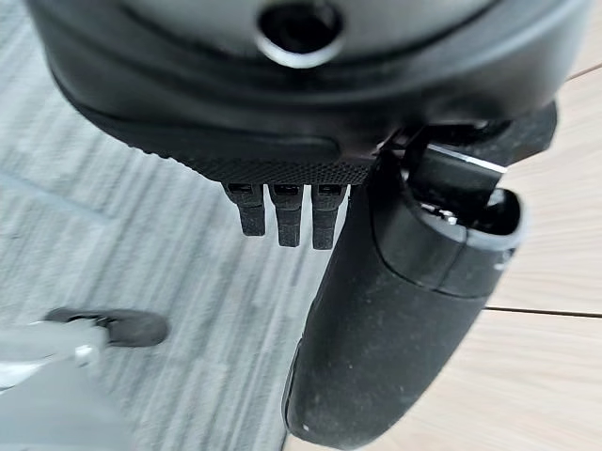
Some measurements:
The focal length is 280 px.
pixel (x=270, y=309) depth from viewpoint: 70.6 centimeters
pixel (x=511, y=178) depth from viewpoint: 48.1 centimeters
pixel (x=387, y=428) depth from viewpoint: 8.3 centimeters
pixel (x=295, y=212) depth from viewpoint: 15.7 centimeters
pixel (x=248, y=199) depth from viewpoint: 13.4 centimeters
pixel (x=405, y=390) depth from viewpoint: 7.4 centimeters
